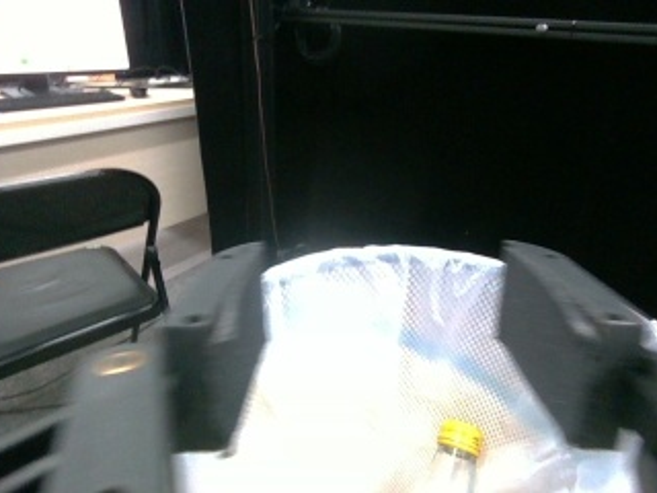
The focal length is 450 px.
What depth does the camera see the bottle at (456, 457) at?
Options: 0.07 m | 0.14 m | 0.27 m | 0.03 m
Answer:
0.27 m
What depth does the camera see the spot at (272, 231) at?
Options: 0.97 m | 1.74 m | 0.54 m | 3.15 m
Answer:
1.74 m
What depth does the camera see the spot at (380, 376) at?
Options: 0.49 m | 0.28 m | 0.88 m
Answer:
0.28 m
